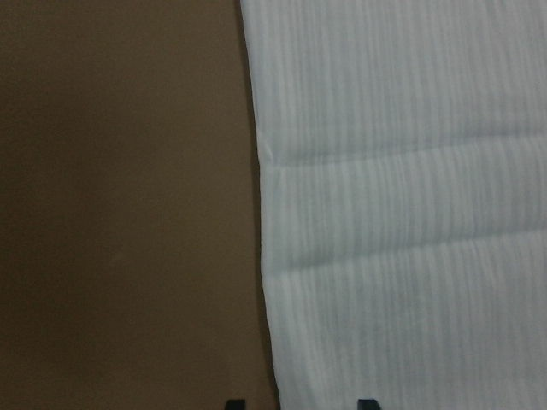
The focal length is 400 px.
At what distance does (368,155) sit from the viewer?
16.6cm

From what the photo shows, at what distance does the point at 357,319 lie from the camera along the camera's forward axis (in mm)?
159

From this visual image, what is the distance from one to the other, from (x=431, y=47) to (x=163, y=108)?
11.8cm

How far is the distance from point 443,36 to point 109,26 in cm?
14.4

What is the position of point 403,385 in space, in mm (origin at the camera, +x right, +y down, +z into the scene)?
(52, 71, 158)

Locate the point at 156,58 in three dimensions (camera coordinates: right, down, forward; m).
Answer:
(-0.050, -0.063, 0.169)

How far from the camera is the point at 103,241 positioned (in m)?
0.161

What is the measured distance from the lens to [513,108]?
171 mm

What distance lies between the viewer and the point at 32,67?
0.546 ft

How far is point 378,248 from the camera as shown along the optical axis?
162 mm

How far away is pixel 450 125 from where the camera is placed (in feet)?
0.556

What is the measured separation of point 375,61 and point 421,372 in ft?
0.429

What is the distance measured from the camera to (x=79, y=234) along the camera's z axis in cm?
16.1

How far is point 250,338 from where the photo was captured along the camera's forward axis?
16.0cm

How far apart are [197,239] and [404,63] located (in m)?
0.116

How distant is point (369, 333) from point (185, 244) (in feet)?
0.270

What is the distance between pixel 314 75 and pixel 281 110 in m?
0.021

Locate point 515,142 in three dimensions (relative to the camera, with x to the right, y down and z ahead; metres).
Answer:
(0.104, -0.028, 0.170)
